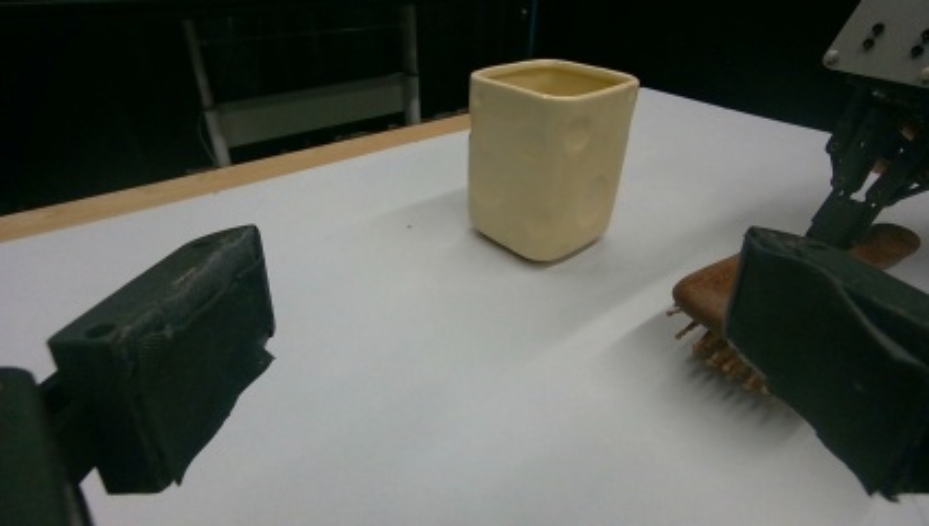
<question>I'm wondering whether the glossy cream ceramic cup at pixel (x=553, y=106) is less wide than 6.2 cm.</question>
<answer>No</answer>
